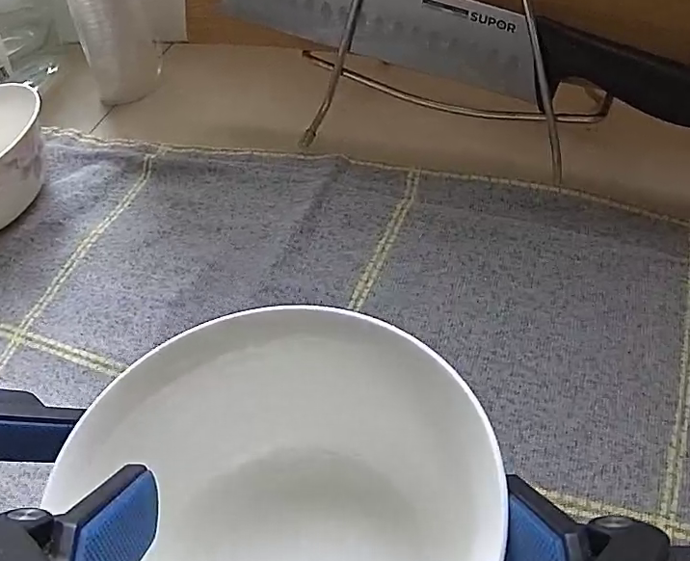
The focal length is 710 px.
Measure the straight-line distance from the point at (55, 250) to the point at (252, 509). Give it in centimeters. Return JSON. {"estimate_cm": 26.1}
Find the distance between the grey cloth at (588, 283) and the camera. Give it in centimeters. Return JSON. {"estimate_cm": 31.1}
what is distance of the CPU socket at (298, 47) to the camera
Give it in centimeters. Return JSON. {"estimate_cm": null}
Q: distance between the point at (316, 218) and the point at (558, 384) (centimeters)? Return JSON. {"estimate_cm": 14.6}
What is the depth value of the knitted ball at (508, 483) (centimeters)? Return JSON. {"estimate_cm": null}
